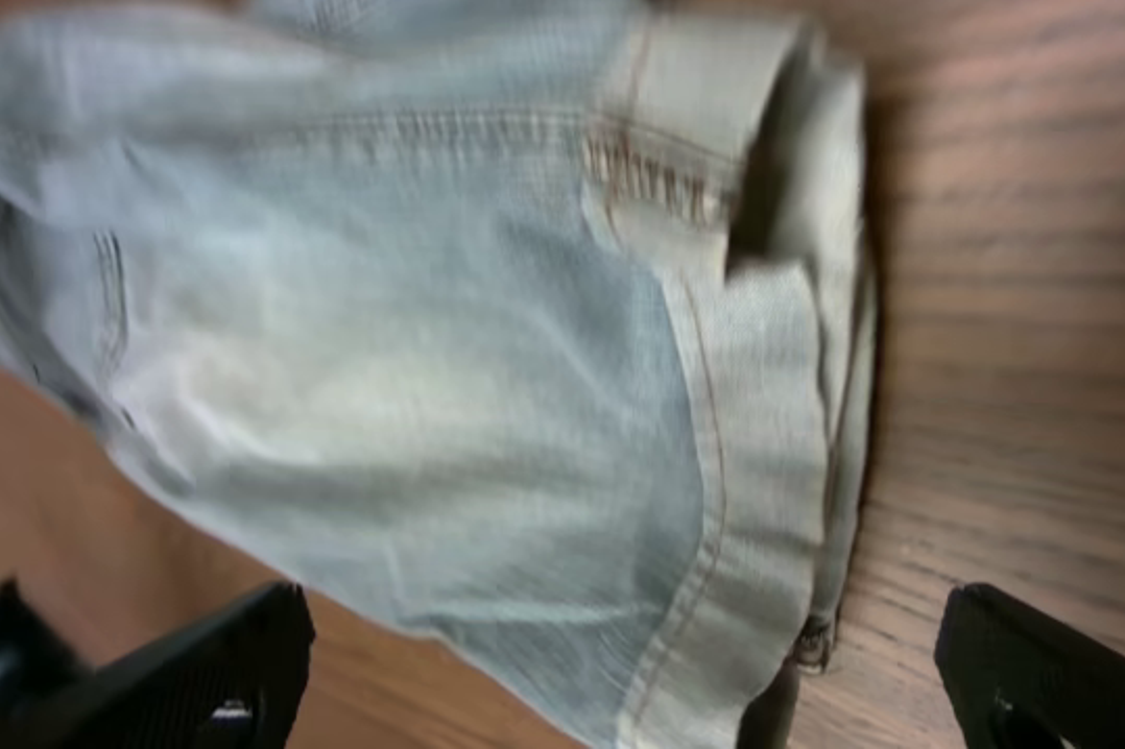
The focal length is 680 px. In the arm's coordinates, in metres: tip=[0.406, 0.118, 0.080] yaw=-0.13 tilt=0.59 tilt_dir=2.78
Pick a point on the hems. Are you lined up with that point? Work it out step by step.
Hems: at (764, 478)
Spot straight below the gripper: (813, 432)
Error right in the picture ≈ -0.012 m
Error up in the picture ≈ -0.016 m
Picture right, in the arm's axes = (cos(yaw), sin(yaw)) = (cos(-0.13), sin(-0.13)) = (0.992, -0.130)
Picture up, in the arm's axes = (-sin(yaw), cos(yaw)) = (0.130, 0.992)
Move = error right · picture right + error up · picture up = -0.012 · (0.992, -0.130) + (-0.016) · (0.130, 0.992) = (-0.014, -0.014) m
Goal = tip + move = (0.406, 0.118) + (-0.014, -0.014) = (0.392, 0.104) m
Distance to move = √((-0.014)² + (-0.014)²) = 0.01980 m
Lined up (within 0.02 m)? 0.01980 < 0.02, so yes
